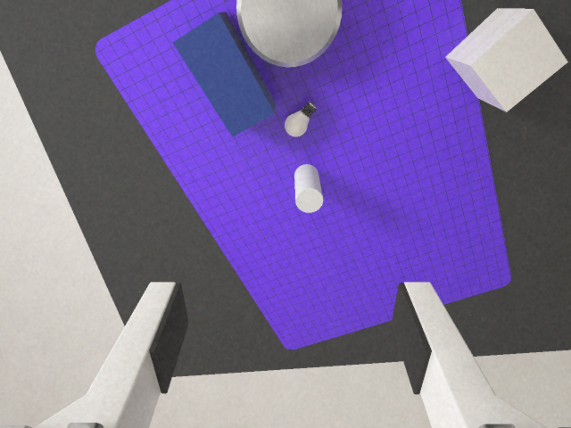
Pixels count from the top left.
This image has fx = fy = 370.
* **depth to the block at pixel (227, 73):** 0.31 m
* **nearer of the can at pixel (289, 28) and the bulb at pixel (300, 119):** the can
* **closer to camera (the spot at (77, 359) vs the cube at pixel (507, 57)):** the cube at pixel (507, 57)
* **far object the spot at (19, 254) vs the cylinder at pixel (308, 189):** the spot at (19, 254)
